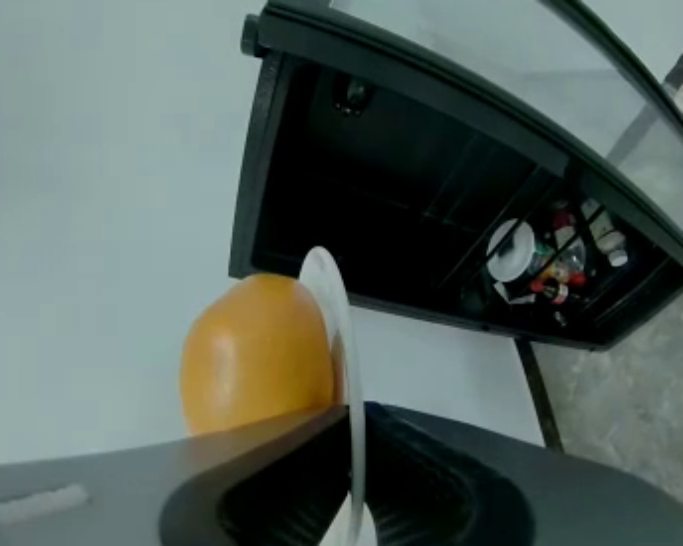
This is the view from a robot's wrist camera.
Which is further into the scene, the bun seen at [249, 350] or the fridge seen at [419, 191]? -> the fridge
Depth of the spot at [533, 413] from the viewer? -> 827 mm
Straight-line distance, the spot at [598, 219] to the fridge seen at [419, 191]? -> 430 mm
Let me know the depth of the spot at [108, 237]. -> 754 mm
